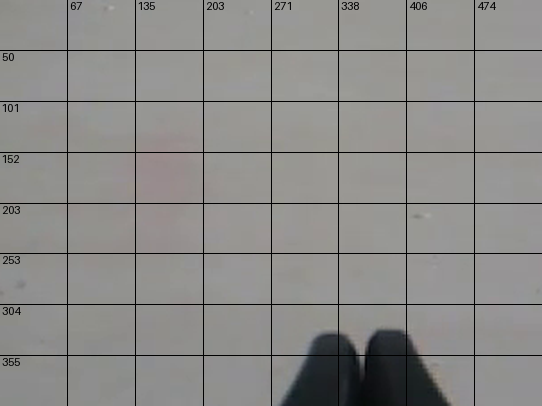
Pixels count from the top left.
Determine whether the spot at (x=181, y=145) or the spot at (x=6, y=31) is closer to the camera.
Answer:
The spot at (x=181, y=145).
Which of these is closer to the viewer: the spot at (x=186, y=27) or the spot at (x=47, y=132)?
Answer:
The spot at (x=47, y=132).
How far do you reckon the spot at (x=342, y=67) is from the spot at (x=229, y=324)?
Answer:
228 millimetres.
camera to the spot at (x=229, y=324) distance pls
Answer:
376 millimetres.
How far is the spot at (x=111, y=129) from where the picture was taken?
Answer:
497 millimetres.
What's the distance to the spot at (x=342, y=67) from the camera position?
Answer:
549 millimetres.
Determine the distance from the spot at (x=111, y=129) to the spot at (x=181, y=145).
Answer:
43 millimetres.
